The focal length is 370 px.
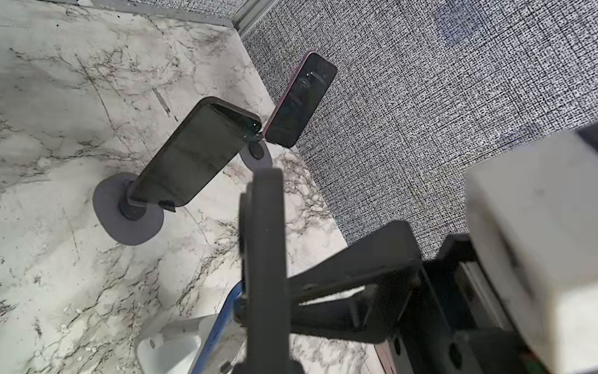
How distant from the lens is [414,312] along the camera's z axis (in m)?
0.17

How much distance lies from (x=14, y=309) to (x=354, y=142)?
63.4 cm

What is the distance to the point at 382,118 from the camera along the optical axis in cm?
74.6

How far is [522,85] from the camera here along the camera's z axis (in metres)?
0.63

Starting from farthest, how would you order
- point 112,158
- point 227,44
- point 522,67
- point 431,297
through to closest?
point 227,44
point 522,67
point 112,158
point 431,297

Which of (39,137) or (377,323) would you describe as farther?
(39,137)

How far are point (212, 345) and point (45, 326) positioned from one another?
0.16 meters

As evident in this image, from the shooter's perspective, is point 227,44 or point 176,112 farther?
point 227,44

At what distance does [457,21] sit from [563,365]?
2.227ft

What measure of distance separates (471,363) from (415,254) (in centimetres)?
3.6

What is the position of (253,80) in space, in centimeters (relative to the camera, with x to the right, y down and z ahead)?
(-9.6, -20.4, 74.0)

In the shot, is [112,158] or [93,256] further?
[112,158]

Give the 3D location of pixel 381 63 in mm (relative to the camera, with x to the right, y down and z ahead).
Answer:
(155, -223, 720)

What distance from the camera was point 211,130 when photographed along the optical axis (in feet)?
1.07

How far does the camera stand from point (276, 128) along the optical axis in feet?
1.91

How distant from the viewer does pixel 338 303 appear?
0.584 ft

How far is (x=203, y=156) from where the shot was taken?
0.35 meters

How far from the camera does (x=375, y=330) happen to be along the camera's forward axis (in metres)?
0.17

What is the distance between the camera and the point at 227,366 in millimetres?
383

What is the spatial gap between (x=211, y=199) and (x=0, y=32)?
0.31 m

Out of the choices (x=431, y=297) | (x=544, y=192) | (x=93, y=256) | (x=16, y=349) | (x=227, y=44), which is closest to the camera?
(x=544, y=192)

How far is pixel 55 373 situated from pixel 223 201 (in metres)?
0.29

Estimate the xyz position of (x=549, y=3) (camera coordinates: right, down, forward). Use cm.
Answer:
(37.3, -26.1, 59.0)
